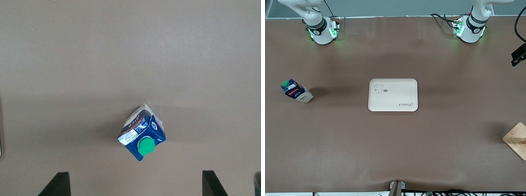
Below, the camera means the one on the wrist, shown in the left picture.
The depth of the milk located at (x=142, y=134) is 44 cm.
